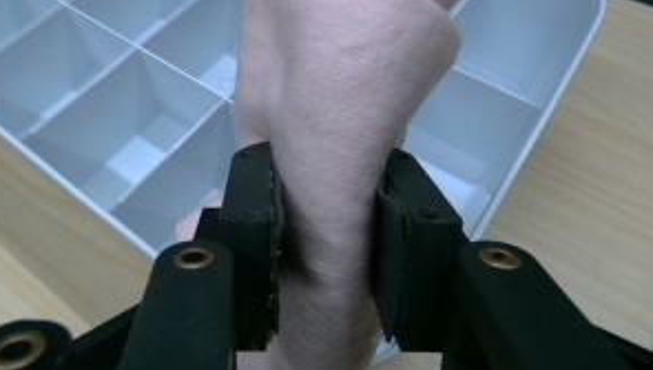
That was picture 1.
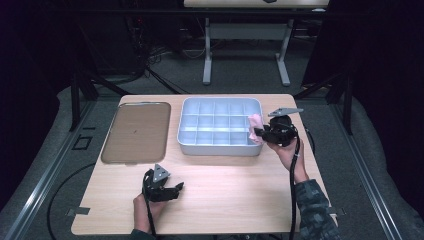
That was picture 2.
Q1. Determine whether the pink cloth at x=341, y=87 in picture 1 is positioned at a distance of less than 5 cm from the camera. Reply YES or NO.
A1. NO

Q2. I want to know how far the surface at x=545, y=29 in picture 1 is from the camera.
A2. about 27 cm

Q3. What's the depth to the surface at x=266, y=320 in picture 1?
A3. about 8 cm

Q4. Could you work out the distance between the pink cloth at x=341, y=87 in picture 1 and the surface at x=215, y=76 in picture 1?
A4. about 24 cm

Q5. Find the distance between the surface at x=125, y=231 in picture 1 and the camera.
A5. about 16 cm

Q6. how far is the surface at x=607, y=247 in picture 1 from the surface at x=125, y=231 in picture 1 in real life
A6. about 23 cm

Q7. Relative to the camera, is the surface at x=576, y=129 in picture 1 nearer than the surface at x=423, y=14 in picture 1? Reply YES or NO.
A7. NO

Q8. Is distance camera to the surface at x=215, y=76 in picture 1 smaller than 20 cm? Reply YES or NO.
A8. NO

